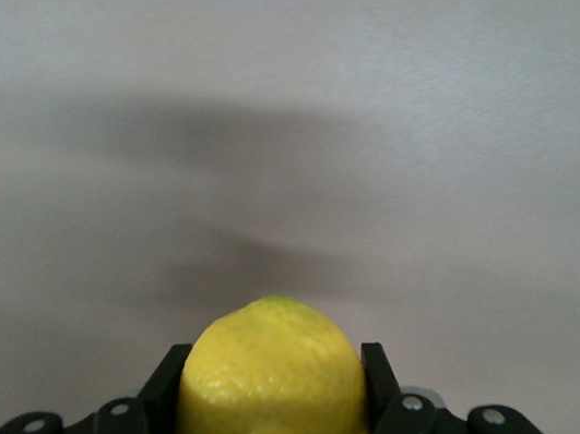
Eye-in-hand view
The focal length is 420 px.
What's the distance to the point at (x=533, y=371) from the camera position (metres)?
0.250

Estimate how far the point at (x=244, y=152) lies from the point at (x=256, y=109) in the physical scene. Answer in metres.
0.024

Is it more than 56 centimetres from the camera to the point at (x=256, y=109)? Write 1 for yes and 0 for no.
0

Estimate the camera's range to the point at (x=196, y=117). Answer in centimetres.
22.9

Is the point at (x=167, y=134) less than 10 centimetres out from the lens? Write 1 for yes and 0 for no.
0

